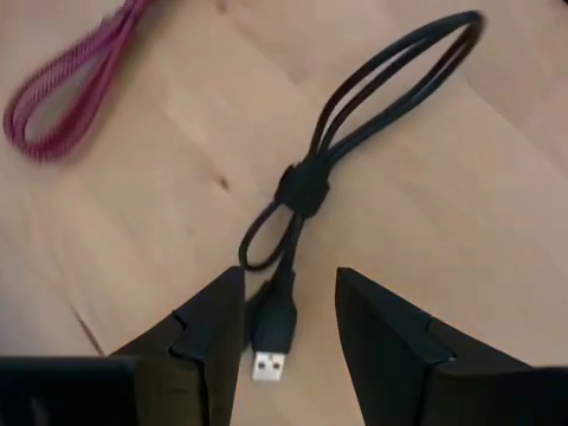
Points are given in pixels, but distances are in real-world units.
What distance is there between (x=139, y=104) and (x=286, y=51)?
67 mm

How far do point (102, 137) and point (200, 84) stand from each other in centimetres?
4.9

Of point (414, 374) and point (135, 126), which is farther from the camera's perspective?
point (135, 126)

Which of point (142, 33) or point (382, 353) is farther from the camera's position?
point (142, 33)

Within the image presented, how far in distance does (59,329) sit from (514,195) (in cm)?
19.3

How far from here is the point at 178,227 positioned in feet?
0.52

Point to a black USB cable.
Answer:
[305, 185]

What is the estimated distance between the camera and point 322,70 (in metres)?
0.16

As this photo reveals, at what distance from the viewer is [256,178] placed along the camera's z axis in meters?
0.16

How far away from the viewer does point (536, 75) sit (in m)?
0.15

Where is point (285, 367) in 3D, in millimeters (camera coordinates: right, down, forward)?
(0, 61, 151)

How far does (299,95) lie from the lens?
15.9cm

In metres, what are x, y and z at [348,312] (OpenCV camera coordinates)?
(0.015, 0.024, 0.093)

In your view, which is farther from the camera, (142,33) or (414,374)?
(142,33)

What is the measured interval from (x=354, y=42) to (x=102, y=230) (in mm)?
132

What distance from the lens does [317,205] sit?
143 mm

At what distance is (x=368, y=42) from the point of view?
0.16 meters

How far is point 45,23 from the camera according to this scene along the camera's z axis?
0.17m
